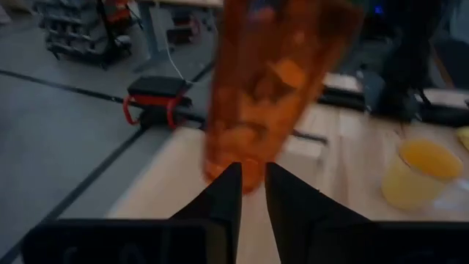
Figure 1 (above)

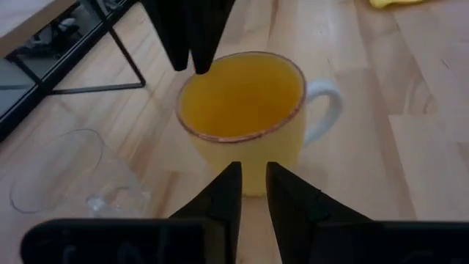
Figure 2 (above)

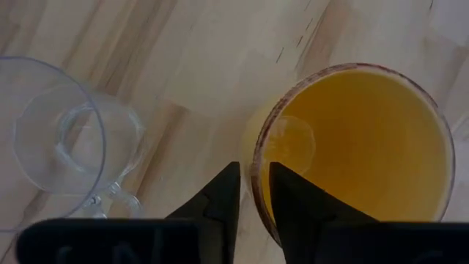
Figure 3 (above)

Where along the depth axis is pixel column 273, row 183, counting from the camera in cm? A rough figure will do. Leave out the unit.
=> 9
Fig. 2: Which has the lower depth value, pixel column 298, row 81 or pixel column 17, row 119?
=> pixel column 298, row 81
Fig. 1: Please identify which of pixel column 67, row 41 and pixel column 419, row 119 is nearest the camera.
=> pixel column 419, row 119
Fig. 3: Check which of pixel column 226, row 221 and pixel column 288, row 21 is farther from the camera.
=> pixel column 288, row 21
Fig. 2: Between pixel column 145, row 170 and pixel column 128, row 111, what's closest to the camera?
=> pixel column 145, row 170
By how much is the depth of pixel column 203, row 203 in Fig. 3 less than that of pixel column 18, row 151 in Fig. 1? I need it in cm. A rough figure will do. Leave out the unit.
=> 168
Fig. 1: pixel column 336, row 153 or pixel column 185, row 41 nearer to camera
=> pixel column 336, row 153
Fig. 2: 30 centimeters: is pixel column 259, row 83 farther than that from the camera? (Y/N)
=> N
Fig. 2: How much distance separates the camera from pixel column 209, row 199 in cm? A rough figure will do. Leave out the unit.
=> 7
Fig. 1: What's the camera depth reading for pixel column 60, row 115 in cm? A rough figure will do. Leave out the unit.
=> 209
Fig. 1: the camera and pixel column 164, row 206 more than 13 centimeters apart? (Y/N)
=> Y
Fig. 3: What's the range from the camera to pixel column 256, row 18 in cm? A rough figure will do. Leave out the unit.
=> 19
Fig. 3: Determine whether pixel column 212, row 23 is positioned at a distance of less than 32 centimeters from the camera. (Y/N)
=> Y
